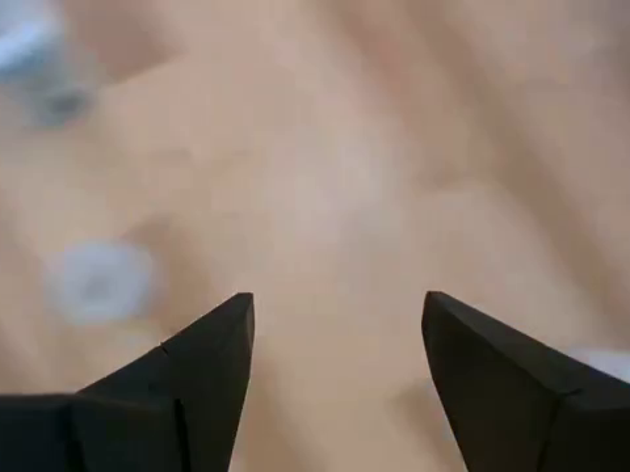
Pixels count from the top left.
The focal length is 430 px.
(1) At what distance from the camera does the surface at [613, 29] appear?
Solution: The surface at [613, 29] sits 0.315 meters from the camera.
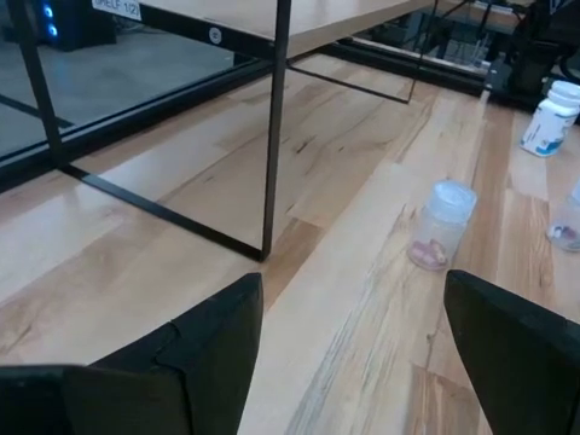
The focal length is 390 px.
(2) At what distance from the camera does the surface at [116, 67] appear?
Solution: The surface at [116, 67] sits 2.902 meters from the camera.
